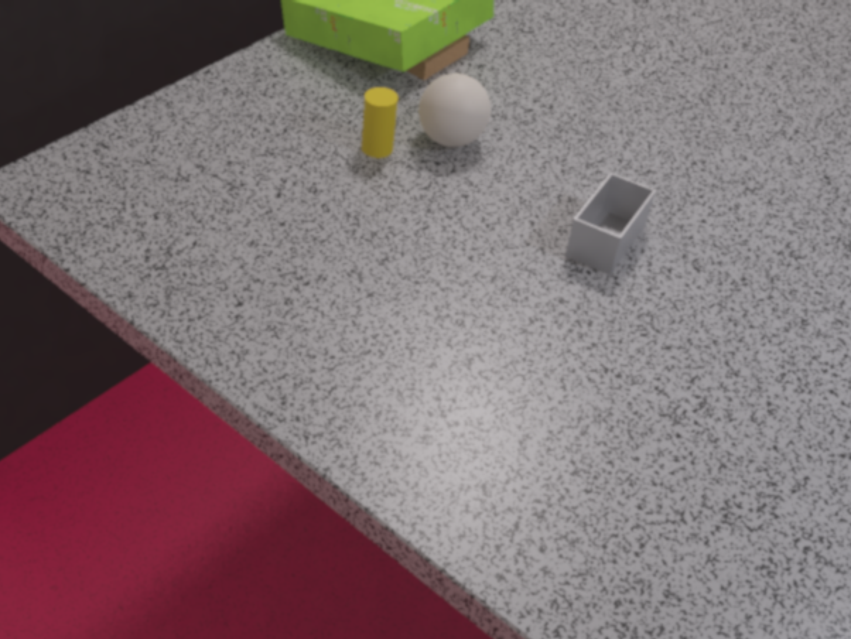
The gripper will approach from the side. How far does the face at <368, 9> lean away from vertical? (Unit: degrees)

80°

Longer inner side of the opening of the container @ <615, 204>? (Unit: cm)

7.4 cm

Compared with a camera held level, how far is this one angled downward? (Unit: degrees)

44°

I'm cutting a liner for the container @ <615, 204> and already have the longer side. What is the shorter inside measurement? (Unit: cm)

3.9 cm

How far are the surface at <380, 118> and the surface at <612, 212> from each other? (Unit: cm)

22.4 cm

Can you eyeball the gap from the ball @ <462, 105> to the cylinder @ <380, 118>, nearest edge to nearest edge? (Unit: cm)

2.4 cm

